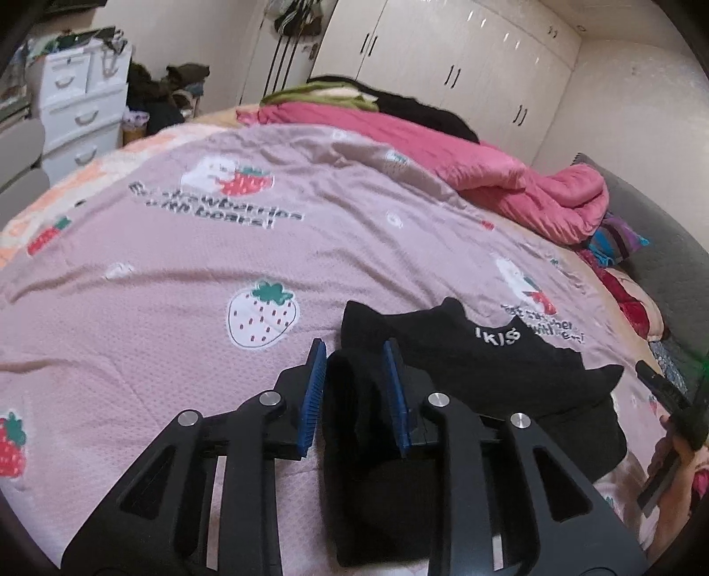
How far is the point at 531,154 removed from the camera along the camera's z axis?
2.23 metres

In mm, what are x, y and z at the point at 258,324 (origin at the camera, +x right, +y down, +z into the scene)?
(-79, 36, 212)

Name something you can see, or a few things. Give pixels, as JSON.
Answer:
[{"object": "black garment", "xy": [488, 372]}]

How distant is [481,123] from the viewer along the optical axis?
2.11m

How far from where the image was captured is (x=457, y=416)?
0.07 metres

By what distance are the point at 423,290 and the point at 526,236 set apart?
0.65 m

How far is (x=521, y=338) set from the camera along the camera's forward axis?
319 mm

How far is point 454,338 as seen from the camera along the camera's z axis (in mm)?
267

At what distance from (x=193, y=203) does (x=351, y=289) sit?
0.24 metres

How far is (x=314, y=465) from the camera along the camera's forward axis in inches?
5.75

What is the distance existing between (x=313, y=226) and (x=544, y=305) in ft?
1.47

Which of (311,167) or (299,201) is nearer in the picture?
(299,201)

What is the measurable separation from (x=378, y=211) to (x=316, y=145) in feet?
0.68

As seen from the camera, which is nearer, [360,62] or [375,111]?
[375,111]

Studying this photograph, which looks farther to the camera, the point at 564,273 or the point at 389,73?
the point at 389,73

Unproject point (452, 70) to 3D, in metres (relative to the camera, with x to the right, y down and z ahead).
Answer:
(0.881, -1.906, 1.791)

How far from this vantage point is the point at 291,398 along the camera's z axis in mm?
81

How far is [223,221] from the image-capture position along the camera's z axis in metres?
0.30
